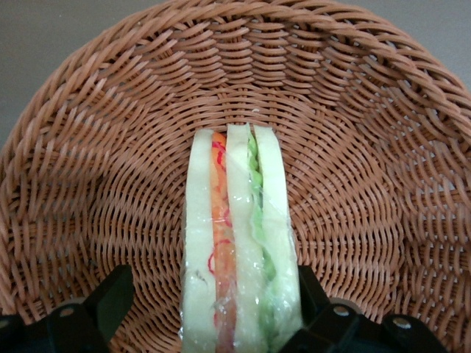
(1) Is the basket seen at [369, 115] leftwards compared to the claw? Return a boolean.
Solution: False
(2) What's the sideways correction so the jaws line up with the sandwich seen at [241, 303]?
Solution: 1.3 centimetres to the right
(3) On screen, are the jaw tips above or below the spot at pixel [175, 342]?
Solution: Above
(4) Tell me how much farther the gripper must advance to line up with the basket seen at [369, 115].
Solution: About 2.6 centimetres
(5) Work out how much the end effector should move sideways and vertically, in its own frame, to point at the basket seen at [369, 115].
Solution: 9.3 centimetres to the right / 8.9 centimetres up
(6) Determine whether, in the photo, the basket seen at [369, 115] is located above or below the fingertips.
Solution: Above
